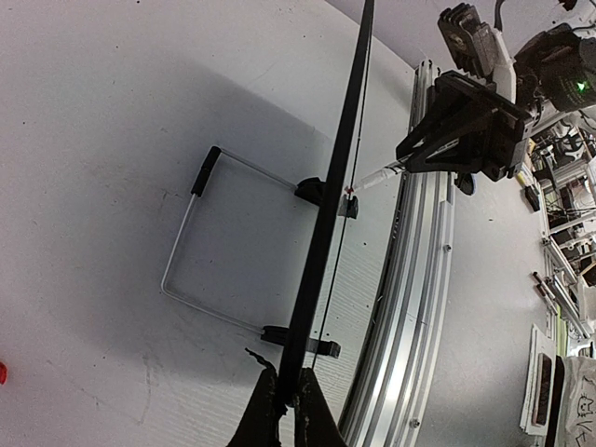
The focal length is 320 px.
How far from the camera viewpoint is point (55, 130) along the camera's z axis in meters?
0.241

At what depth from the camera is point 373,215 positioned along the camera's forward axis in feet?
1.282

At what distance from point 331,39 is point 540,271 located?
0.712m

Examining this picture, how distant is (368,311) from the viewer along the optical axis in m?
0.334

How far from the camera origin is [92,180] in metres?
0.246

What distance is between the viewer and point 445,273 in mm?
401

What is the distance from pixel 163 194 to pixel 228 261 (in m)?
0.086

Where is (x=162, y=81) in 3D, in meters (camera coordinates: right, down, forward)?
(-0.144, -0.154, 0.317)

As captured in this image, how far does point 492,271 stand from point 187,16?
63.9 centimetres

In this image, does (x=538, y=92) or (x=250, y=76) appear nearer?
(x=538, y=92)

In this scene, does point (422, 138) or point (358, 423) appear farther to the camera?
point (358, 423)

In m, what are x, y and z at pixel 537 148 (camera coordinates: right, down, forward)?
(1.448, -0.404, 1.434)

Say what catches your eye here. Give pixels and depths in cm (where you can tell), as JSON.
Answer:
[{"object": "wire stand", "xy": [207, 170]}, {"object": "board", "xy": [251, 233], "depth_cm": 30.4}]

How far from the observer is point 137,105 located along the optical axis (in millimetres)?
292

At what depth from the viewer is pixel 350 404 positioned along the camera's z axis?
0.283 meters

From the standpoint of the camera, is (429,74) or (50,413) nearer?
(50,413)

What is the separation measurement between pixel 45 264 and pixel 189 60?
281mm

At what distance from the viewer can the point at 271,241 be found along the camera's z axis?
1.020 feet
